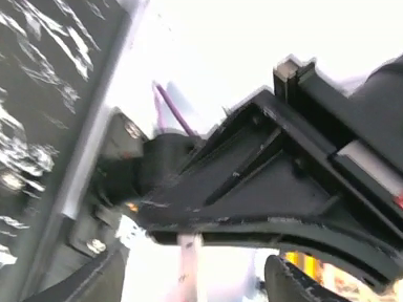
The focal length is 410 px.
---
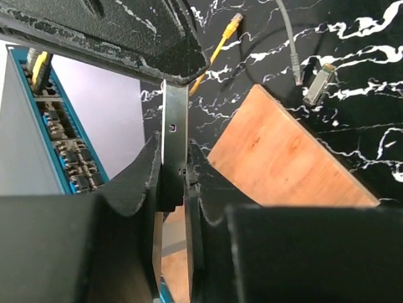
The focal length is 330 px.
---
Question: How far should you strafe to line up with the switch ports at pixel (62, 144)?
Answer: left by 10.2 centimeters

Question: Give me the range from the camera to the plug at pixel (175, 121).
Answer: 10.9 centimeters

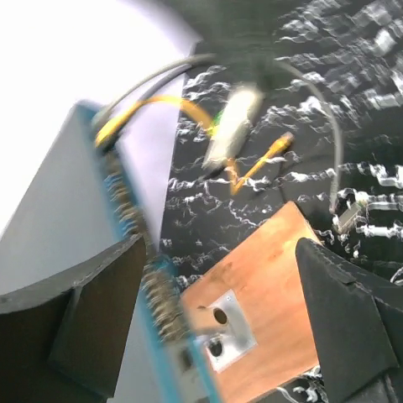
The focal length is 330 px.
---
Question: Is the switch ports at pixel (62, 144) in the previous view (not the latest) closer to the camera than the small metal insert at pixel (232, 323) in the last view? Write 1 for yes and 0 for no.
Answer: 1

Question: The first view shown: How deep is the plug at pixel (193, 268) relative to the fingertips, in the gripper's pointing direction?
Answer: 2.5 centimeters

